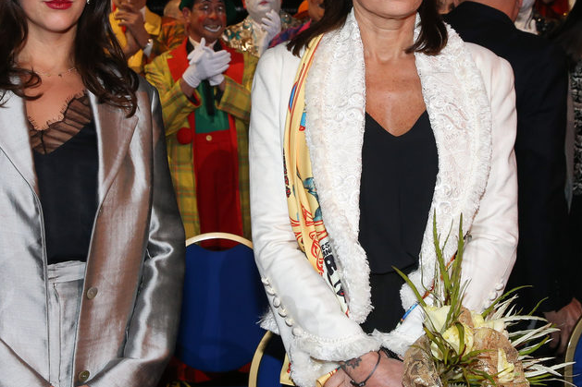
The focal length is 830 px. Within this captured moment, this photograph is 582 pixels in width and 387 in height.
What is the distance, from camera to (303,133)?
6.13 ft

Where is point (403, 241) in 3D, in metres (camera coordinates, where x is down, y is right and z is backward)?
(0.10, 0.25, -1.86)

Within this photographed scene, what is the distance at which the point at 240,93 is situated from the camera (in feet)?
13.2

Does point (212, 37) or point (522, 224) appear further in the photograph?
point (212, 37)

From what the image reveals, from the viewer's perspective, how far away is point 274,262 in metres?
1.82

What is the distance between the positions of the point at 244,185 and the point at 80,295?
7.86 ft

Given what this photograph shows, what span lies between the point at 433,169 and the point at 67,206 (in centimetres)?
80

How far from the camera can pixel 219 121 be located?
415 centimetres

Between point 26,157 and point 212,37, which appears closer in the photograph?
point 26,157

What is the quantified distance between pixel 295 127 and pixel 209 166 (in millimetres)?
2314

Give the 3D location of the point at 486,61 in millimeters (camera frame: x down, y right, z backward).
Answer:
(-315, 462, -2007)

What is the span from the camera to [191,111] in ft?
13.1

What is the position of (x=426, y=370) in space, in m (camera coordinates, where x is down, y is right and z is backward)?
(0.34, 0.26, -1.65)

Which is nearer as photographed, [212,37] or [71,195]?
[71,195]

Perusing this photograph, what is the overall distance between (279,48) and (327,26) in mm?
128

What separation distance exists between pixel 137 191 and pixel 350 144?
0.48m

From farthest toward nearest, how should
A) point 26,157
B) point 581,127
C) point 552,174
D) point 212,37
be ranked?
1. point 212,37
2. point 581,127
3. point 552,174
4. point 26,157

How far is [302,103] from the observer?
74.2 inches

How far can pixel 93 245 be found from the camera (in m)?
1.73

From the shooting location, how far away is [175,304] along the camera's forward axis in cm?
186

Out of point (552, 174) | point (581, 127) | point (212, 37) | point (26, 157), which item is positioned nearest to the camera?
point (26, 157)

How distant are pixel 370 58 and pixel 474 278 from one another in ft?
1.86

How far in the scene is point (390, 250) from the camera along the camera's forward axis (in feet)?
6.07
